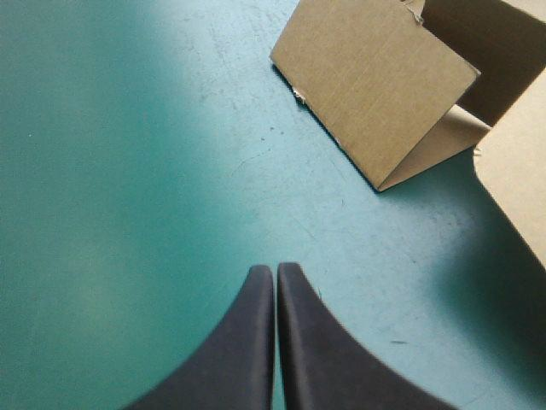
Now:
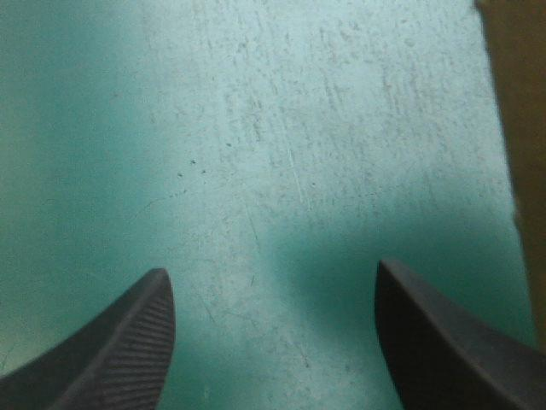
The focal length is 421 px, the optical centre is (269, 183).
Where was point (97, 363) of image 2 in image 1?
on the gripper
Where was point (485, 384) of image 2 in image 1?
on the gripper
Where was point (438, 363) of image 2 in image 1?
on the gripper
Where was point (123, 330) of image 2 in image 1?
on the gripper
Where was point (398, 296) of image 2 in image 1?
on the gripper
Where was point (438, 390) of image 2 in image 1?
on the gripper
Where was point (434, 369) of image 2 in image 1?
on the gripper
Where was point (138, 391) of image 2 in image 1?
on the gripper
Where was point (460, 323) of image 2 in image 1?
on the gripper
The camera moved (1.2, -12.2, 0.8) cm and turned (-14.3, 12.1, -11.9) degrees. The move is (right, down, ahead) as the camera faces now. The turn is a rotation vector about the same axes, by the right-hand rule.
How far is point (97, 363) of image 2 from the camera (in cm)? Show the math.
In image 1: it moves with the camera, so can't triangulate
Depth ≈ 7.3 cm
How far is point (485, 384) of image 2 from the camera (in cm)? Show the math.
In image 1: it moves with the camera, so can't triangulate
Depth ≈ 6.3 cm
